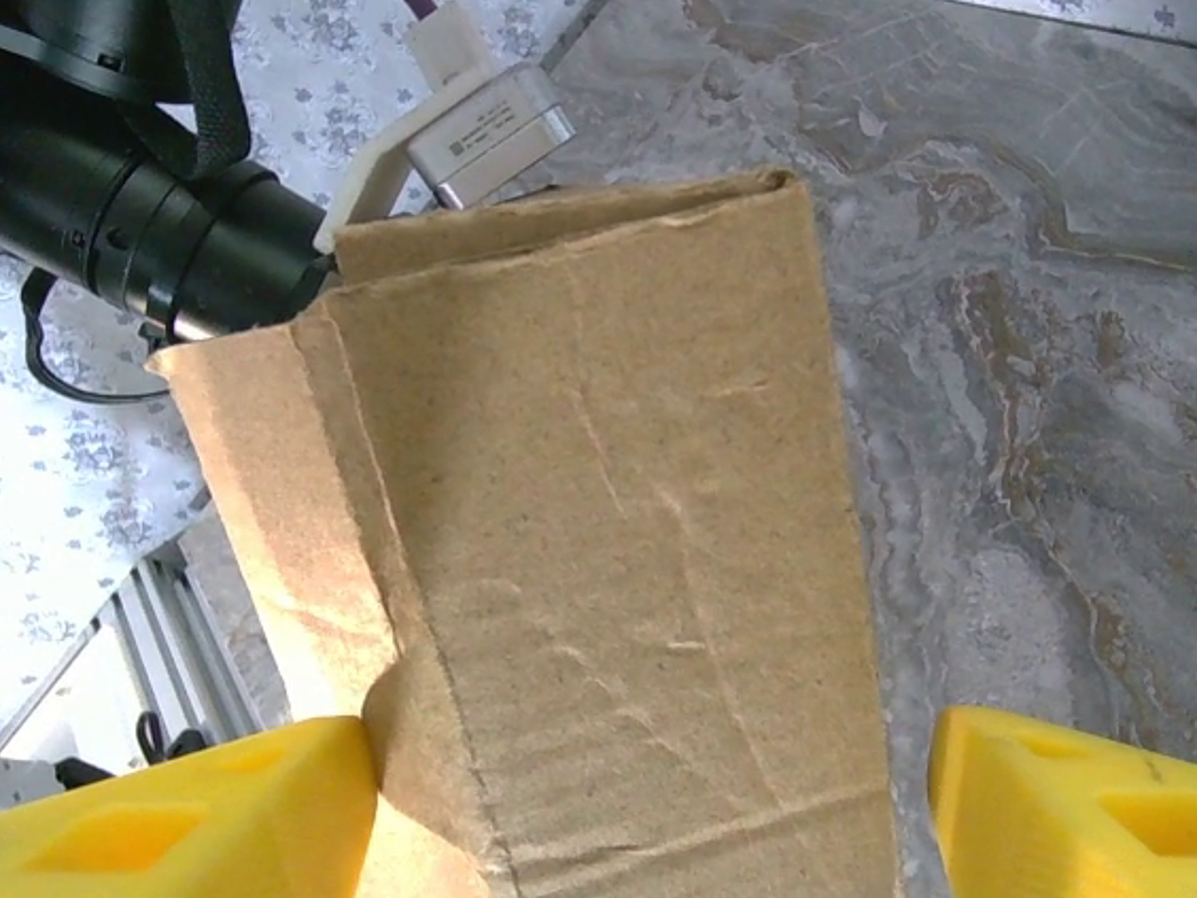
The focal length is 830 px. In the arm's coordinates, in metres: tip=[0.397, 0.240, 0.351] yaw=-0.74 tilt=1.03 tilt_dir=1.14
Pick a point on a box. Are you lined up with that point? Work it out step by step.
Box: pixel (599, 565)
Spot straight below the gripper: (653, 752)
Offset right in the image ≈ 0.008 m (as if seen from straight overhead; perspective puts the point's pixel left of the landing spot)
Offset up in the image ≈ 0.012 m
Image right, in the arm's axes = (cos(yaw), sin(yaw)) = (cos(-0.74), sin(-0.74)) = (0.738, -0.674)
Image up, in the arm's axes = (-sin(yaw), cos(yaw)) = (0.674, 0.738)
Move = offset right × image right + offset up × image up = 0.008 × (0.738, -0.674) + 0.012 × (0.674, 0.738) = (0.014, 0.003) m
Target = tip + move = (0.397, 0.240) + (0.014, 0.003) = (0.411, 0.243) m
Length of the move = √(0.014² + 0.003²) = 0.014 m
Lined up (within 0.02 m)? 0.014 < 0.02, so yes
